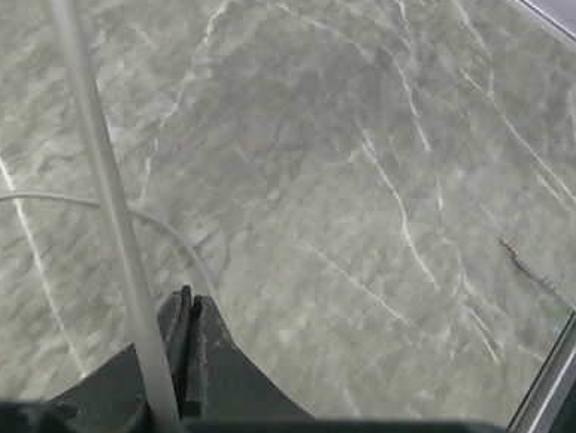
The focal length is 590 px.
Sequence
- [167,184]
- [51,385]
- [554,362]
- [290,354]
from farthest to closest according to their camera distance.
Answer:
[554,362]
[167,184]
[290,354]
[51,385]

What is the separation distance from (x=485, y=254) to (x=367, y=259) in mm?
85

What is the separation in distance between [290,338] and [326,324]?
24mm

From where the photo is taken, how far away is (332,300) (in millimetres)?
353

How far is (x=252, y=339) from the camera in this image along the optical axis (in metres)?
0.33

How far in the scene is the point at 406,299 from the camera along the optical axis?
368mm

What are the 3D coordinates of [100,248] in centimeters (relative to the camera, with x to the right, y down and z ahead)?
(-10.7, 1.8, 32.4)

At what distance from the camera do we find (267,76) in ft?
1.37

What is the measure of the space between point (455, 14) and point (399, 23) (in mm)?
58

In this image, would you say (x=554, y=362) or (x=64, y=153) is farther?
(x=554, y=362)

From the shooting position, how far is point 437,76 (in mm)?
465

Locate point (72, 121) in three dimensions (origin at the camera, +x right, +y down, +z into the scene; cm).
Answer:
(-13.5, -6.0, 35.5)

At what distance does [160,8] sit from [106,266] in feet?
0.67

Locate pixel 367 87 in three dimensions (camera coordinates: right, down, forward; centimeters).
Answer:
(5.7, -9.4, 44.0)

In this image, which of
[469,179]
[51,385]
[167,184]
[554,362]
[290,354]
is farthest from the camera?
[469,179]

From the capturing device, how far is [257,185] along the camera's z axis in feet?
1.23

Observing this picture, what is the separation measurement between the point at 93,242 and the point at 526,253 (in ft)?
0.93

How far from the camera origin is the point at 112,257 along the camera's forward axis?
0.32 meters

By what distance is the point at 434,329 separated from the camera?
36.5 cm

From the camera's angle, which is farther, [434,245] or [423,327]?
[434,245]

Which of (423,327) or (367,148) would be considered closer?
(423,327)

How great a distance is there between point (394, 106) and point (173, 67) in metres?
0.16

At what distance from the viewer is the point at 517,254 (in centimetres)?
40.8
